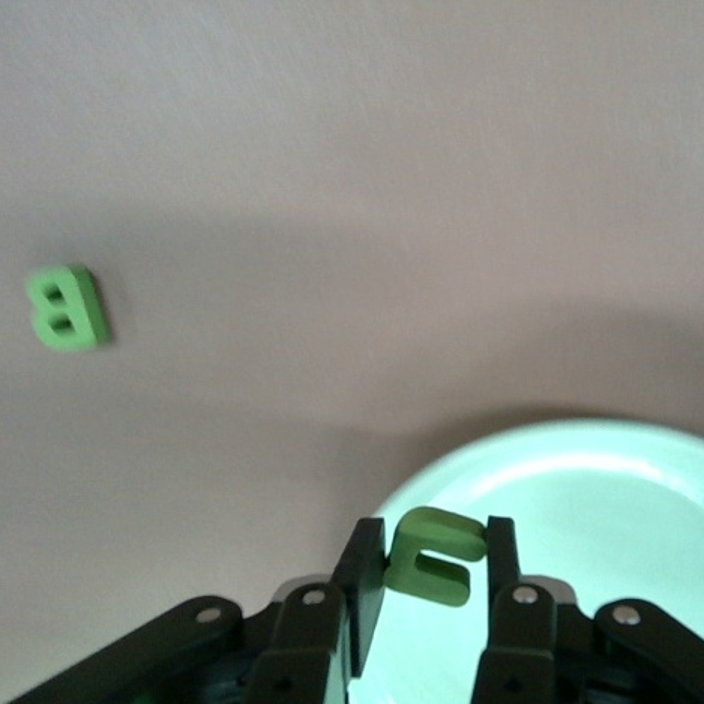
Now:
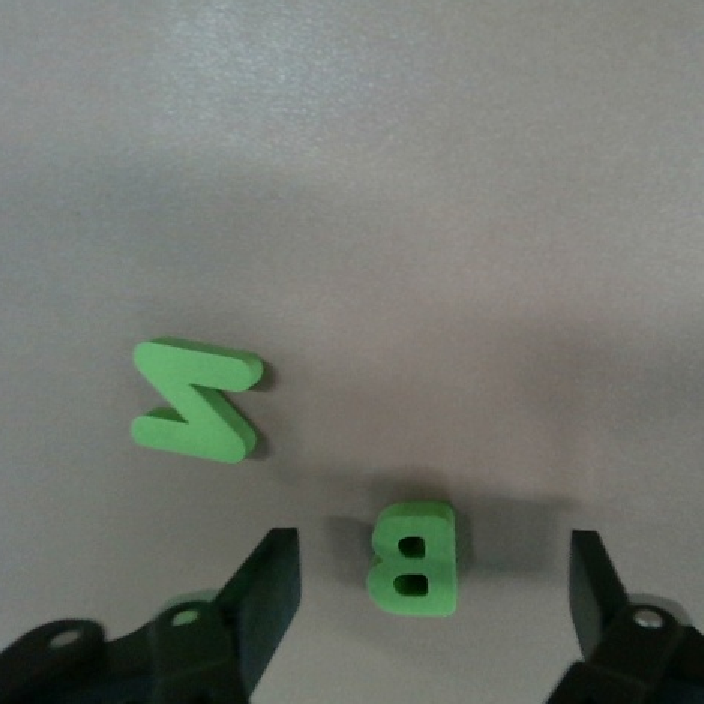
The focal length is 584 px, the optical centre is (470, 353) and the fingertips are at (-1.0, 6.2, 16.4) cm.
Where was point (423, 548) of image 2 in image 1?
[62, 296]
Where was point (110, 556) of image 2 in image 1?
out of view
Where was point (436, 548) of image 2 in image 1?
[69, 295]
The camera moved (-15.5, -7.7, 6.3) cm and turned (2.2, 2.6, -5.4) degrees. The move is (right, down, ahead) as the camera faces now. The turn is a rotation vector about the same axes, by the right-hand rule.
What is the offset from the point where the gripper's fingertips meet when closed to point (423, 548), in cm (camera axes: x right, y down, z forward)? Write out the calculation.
Same point in image 1: (62, 296)
Lens distortion: small
With the camera's turn undone = (62, 296) rotated by (-2.2, -2.6, 5.4) degrees = (30, 277)
Disparity in x = 30 - 423 = -393 px
Pixels from centre = 30 - 470 = -440 px
Depth = (focal length * move right - pixels from centre * move ahead) / disparity = (584 * (-15.5) - (-440) * 6.3) / (-393) = (-9052 - (-2772)) / (-393) = -6280 / (-393) = 16.0 cm
Right of the camera = (x - centre x) * depth / focal length = (423 - 470) * 16.0 / 584 = -1.3 cm
Down from the camera = (y - centre y) * depth / focal length = (548 - 353) * 16.0 / 584 = 5.3 cm
Offset = (right, down, depth) - fingertips = (-1.3, 5.3, 16.0) - (-1.0, 6.2, 16.4) = (-0.3, -0.9, -0.4) cm
Is that point where the fingertips would close? yes
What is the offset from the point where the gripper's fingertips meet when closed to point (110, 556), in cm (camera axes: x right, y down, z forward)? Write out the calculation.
Same point in image 1: out of view, so can't triangulate
Depth ~ 17.3 cm
Right of the camera ~ -10.8 cm
Down from the camera ~ 6.1 cm
Offset = (right, down, depth) - fingertips = (-10.8, 6.1, 17.3) - (-1.0, 6.2, 16.4) = (-9.8, -0.1, 0.9) cm
Is that point where the fingertips would close? no
